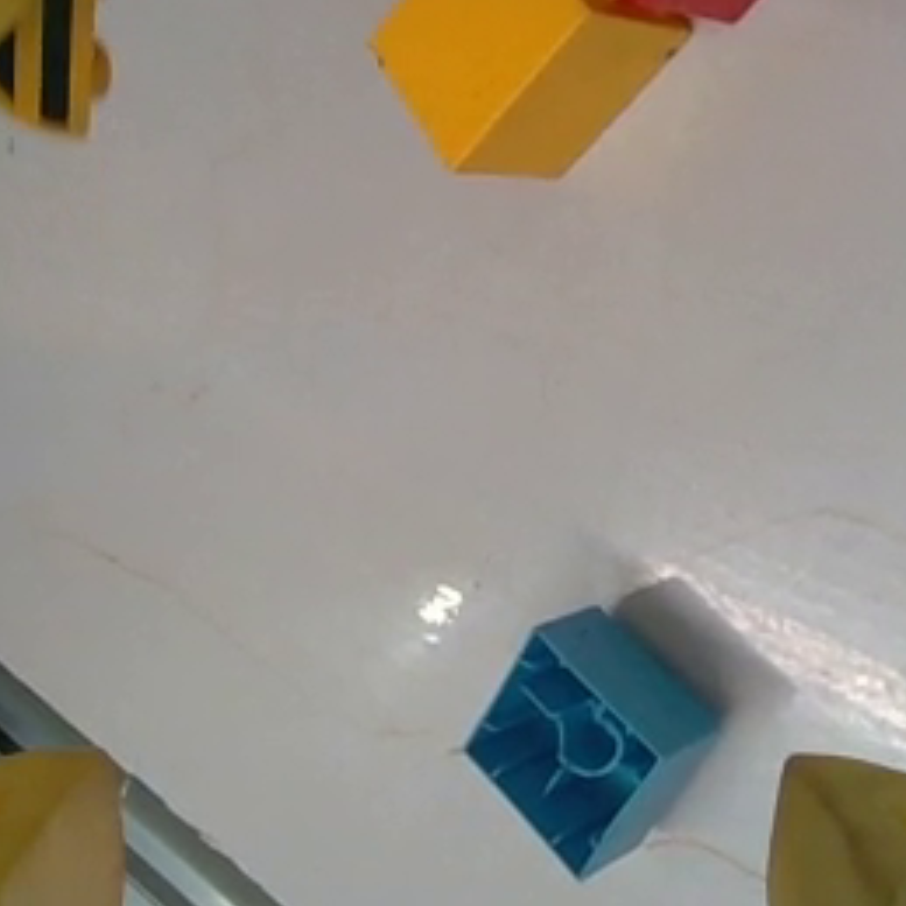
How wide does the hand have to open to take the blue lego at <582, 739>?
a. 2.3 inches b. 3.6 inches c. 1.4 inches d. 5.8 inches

c

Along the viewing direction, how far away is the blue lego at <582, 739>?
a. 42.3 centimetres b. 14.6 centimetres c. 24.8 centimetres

c

